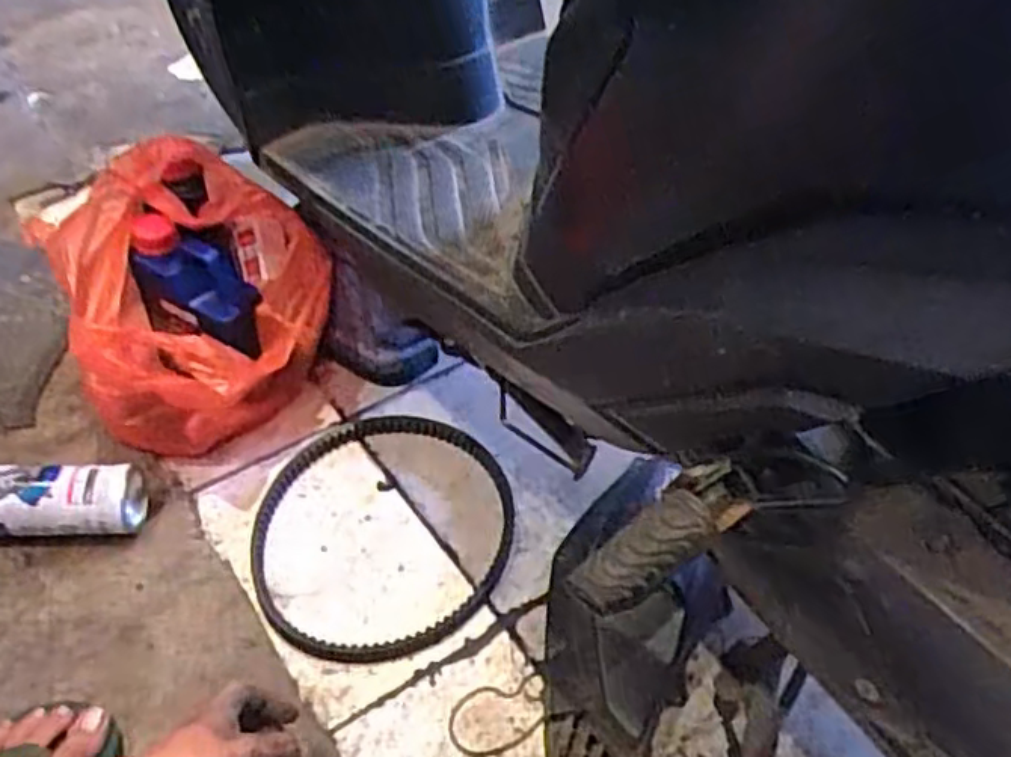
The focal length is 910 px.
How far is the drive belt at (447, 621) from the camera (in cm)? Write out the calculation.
Opposite edges: (250, 539), (512, 539)
Real size ≈ 26.0 cm
Apparent size = 512 - 250 = 262 px
Distance = focal length × real size / apparent size = 910 × 26.0 / 262 = 90.3 cm
